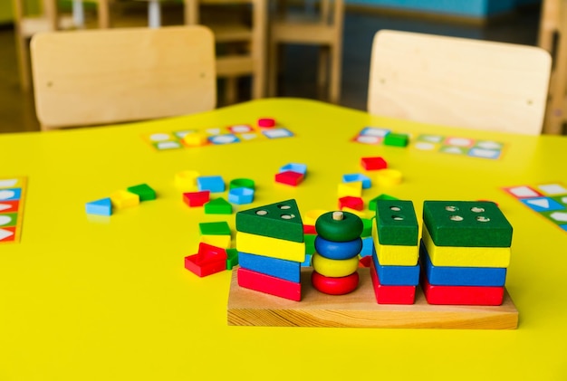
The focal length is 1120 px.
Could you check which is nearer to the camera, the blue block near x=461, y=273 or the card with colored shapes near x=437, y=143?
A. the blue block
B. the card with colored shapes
A. the blue block
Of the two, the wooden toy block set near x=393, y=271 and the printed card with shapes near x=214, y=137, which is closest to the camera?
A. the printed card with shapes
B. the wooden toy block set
B. the wooden toy block set
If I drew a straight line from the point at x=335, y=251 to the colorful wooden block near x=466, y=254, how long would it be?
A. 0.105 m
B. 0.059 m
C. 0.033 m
A. 0.105 m
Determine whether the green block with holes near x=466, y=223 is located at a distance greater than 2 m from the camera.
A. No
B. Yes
A. No
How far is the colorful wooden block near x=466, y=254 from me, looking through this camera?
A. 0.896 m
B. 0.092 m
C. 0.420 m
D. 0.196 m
A. 0.896 m
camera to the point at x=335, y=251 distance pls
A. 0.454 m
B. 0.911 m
B. 0.911 m
